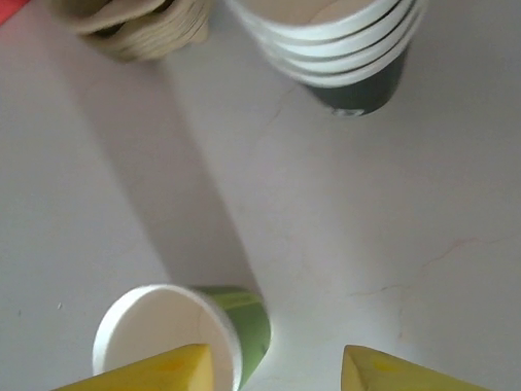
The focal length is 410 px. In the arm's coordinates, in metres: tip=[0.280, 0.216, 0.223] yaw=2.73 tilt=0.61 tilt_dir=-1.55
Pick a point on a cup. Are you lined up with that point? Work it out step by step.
Cup: pixel (153, 320)
Going straight down, the gripper lands at: (358, 289)
Offset right in the image ≈ -0.107 m
Offset up in the image ≈ -0.013 m
Image right, in the arm's axes = (cos(yaw), sin(yaw)) = (cos(2.73), sin(2.73)) = (-0.916, 0.400)
Image up, in the arm's axes = (-sin(yaw), cos(yaw)) = (-0.400, -0.916)
Move = offset right × image right + offset up × image up = -0.107 × (-0.916, 0.400) + (-0.013) × (-0.400, -0.916) = (0.103, -0.031) m
Target = tip + move = (0.280, 0.216) + (0.103, -0.031) = (0.383, 0.185) m
Distance to move = √(0.103² + (-0.031)²) = 0.108 m
Lined up (within 0.02 m)? 0.108 ≥ 0.02, so no
